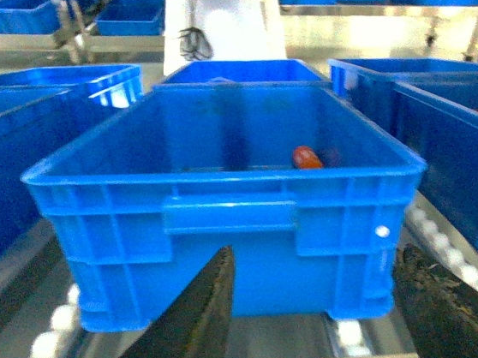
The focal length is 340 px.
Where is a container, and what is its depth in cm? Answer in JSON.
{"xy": [126, 188], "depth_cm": 26.0}
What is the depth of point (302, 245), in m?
0.296
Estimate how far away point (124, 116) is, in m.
0.450
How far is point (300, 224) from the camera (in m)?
0.286
